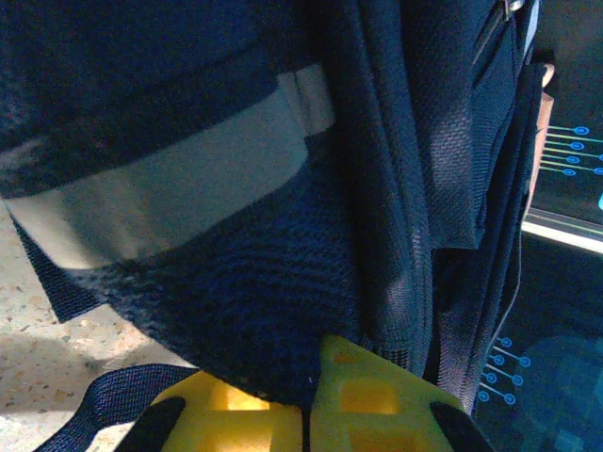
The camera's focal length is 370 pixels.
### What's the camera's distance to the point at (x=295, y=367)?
roughly 6.6 cm

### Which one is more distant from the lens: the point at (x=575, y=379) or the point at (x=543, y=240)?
the point at (x=543, y=240)

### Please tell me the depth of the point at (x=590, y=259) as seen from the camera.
roughly 69.3 cm

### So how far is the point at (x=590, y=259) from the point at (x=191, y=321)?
roughly 85.3 cm

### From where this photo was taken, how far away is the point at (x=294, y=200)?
roughly 7.5 cm

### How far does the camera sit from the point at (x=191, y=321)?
roughly 6.1 cm

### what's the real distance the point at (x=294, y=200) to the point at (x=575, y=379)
roughly 79.0 cm

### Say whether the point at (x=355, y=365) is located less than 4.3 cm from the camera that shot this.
no

